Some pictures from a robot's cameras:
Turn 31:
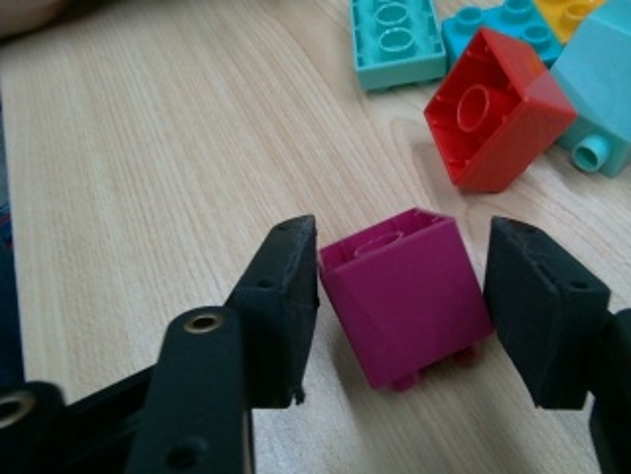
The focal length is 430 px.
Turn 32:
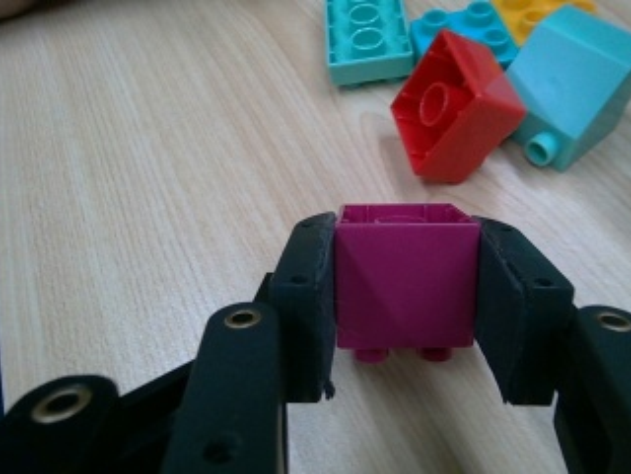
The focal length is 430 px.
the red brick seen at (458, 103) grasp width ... 37 mm.
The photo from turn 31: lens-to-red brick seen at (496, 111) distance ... 114 mm.
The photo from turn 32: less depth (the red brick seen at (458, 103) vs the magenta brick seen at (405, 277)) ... The magenta brick.
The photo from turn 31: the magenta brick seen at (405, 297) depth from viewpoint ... 84 mm.
